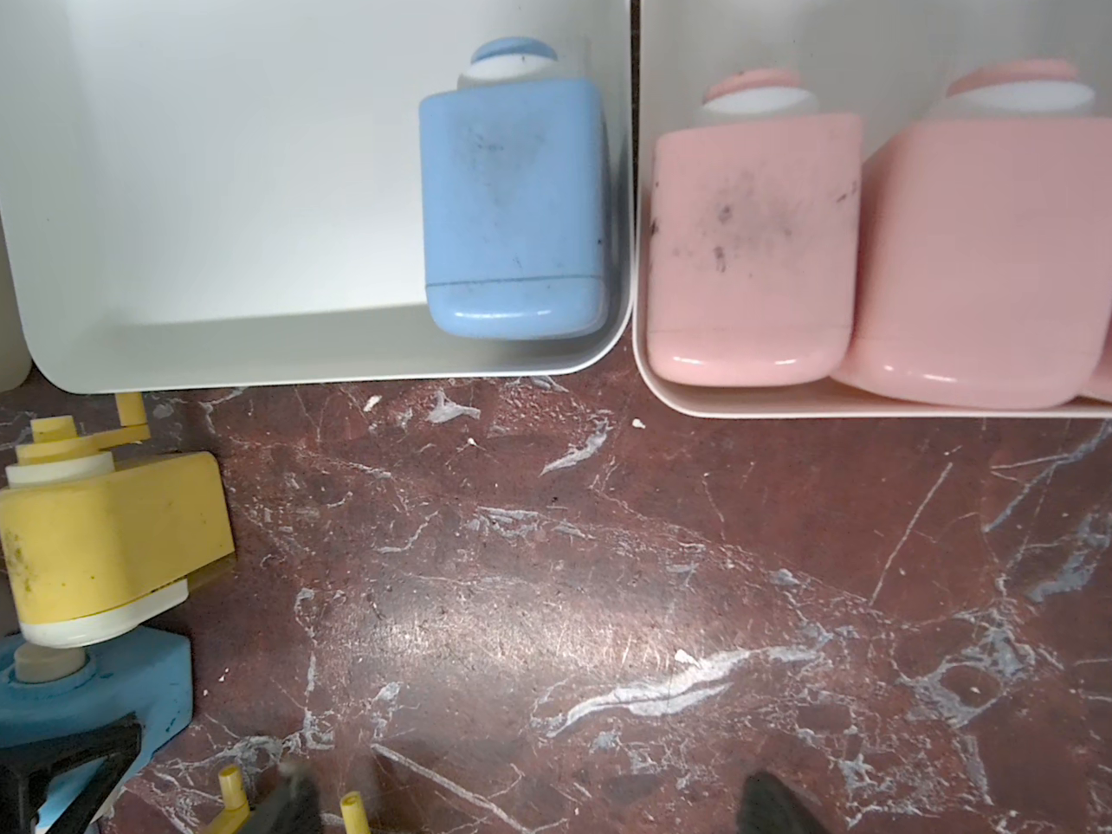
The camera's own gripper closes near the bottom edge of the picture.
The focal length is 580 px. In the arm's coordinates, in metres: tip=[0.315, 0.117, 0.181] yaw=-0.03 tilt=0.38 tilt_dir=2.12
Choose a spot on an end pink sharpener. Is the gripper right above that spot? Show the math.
End pink sharpener: pixel (761, 173)
Where the gripper would land: (611, 535)
Gap right in the image ≈ 0.042 m
Gap up in the image ≈ 0.113 m
Image right, in the arm's axes = (cos(yaw), sin(yaw)) = (cos(-0.03), sin(-0.03)) = (1.000, -0.030)
Image up, in the arm's axes = (-sin(yaw), cos(yaw)) = (0.030, 1.000)
Move = gap right × image right + gap up × image up = 0.042 × (1.000, -0.030) + 0.113 × (0.030, 1.000) = (0.045, 0.112) m
Goal = tip + move = (0.315, 0.117) + (0.045, 0.112) = (0.360, 0.229) m
Distance to move = √(0.045² + 0.112²) = 0.121 m
Lined up (within 0.02 m)? 0.121 ≥ 0.02, so no
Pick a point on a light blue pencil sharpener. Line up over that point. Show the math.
Light blue pencil sharpener: pixel (513, 141)
Where the gripper would land: (611, 535)
Gap right in the image ≈ -0.024 m
Gap up in the image ≈ 0.125 m
Image right, in the arm's axes = (cos(yaw), sin(yaw)) = (cos(-0.03), sin(-0.03)) = (1.000, -0.030)
Image up, in the arm's axes = (-sin(yaw), cos(yaw)) = (0.030, 1.000)
Move = gap right × image right + gap up × image up = -0.024 × (1.000, -0.030) + 0.125 × (0.030, 1.000) = (-0.020, 0.126) m
Goal = tip + move = (0.315, 0.117) + (-0.020, 0.126) = (0.295, 0.243) m
Distance to move = √((-0.020)² + 0.126²) = 0.128 m
Lined up already (within 0.02 m)? 0.128 ≥ 0.02, so no
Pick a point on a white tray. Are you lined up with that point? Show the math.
White tray: pixel (202, 98)
Where the gripper would land: (611, 535)
Gap right in the image ≈ -0.187 m
Gap up in the image ≈ 0.179 m
Image right, in the arm's axes = (cos(yaw), sin(yaw)) = (cos(-0.03), sin(-0.03)) = (1.000, -0.030)
Image up, in the arm's axes = (-sin(yaw), cos(yaw)) = (0.030, 1.000)
Move = gap right × image right + gap up × image up = -0.187 × (1.000, -0.030) + 0.179 × (0.030, 1.000) = (-0.182, 0.185) m
Goal = tip + move = (0.315, 0.117) + (-0.182, 0.185) = (0.133, 0.302) m
Distance to move = √((-0.182)² + 0.185²) = 0.260 m
Lined up (within 0.02 m)? 0.260 ≥ 0.02, so no
